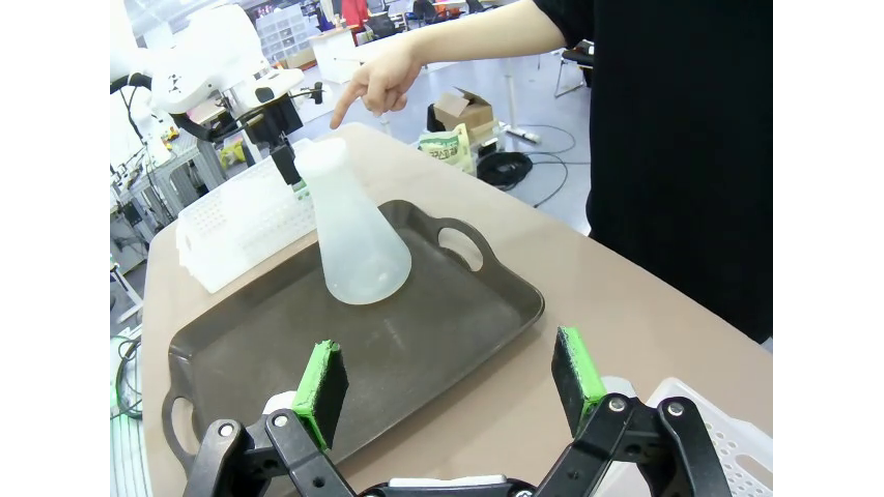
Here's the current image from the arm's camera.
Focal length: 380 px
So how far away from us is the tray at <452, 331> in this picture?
363 mm.
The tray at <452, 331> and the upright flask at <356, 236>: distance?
134 mm.
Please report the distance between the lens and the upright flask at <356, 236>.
367 mm.
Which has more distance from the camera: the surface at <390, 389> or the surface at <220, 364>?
The surface at <220, 364>.
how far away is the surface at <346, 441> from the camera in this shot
296 mm.
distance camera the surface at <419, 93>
3768 mm.
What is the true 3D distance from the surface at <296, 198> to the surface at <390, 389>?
322 mm.
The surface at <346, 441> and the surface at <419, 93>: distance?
3972 mm.
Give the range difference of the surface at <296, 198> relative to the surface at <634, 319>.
182 mm.
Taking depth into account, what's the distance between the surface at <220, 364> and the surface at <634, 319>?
463 mm.
